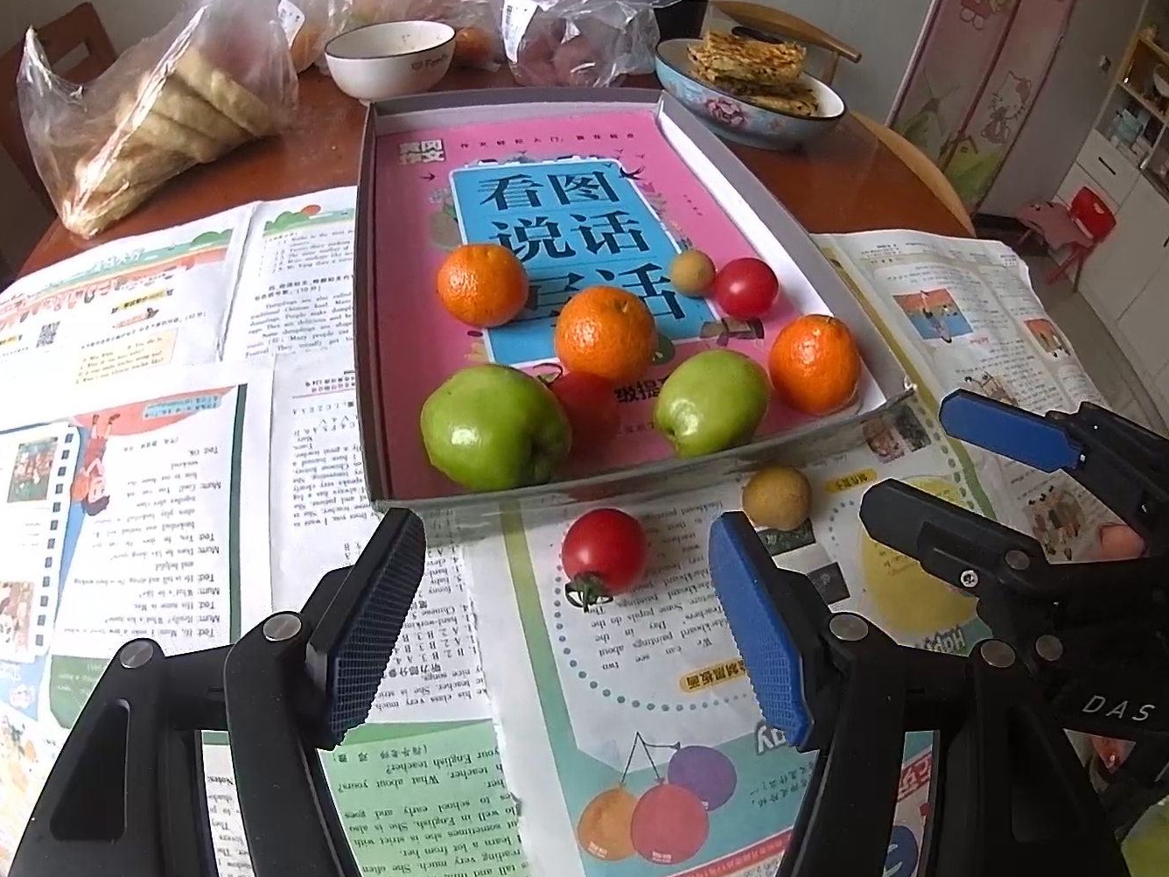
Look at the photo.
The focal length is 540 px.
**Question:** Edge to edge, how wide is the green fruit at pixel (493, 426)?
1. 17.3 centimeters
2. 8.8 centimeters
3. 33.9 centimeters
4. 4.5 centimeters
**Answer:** 4.

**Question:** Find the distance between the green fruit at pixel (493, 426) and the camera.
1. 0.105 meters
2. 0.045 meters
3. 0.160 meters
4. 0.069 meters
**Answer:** 3.

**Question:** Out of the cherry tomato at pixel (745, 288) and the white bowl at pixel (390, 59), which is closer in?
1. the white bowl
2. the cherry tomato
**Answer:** 2.

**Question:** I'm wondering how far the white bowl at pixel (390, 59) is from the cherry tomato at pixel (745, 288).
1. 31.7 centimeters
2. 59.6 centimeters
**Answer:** 1.

